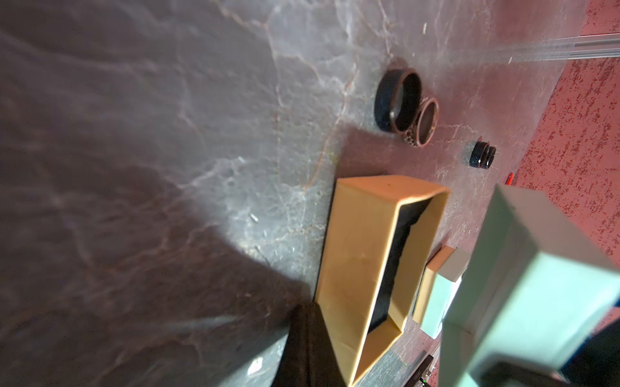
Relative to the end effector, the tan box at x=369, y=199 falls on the right.
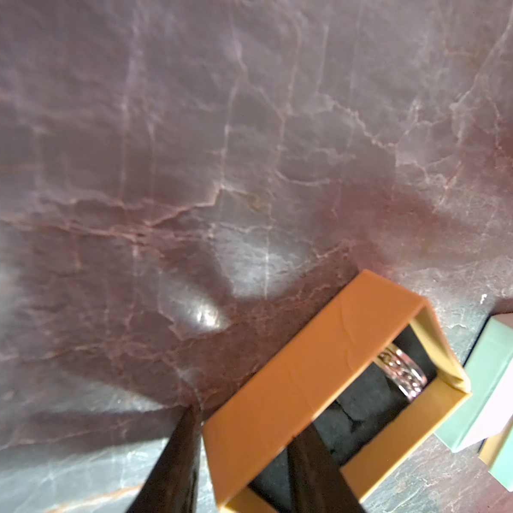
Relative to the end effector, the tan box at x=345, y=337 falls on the right.
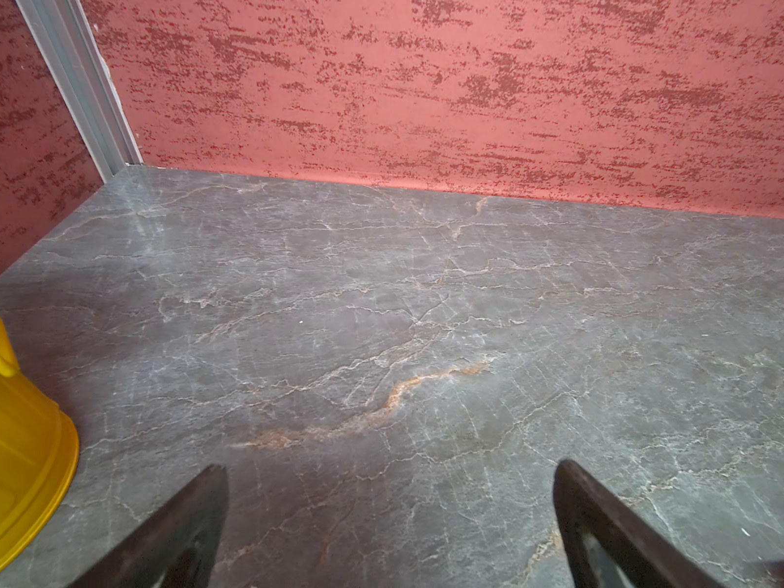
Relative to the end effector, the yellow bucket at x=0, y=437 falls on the left.
